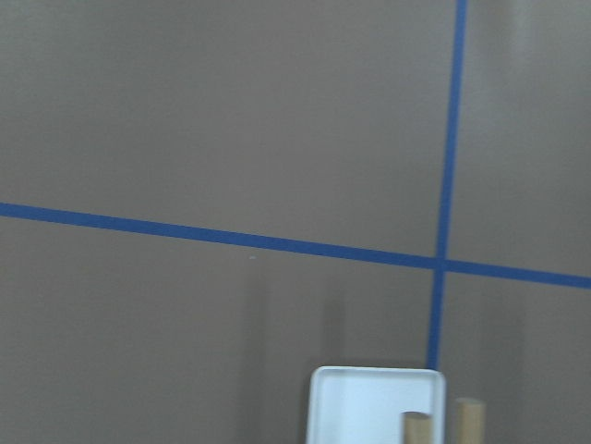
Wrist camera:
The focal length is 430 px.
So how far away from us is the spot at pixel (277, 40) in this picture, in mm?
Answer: Looks like 373 mm.
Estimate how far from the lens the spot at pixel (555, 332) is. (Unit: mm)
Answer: The spot at pixel (555, 332) sits about 370 mm away.
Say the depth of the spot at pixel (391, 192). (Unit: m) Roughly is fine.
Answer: Maybe 0.37 m.
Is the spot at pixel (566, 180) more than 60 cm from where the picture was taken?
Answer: No.
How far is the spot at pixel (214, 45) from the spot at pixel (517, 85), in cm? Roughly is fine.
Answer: About 28 cm apart.
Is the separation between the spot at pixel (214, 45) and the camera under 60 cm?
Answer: Yes.
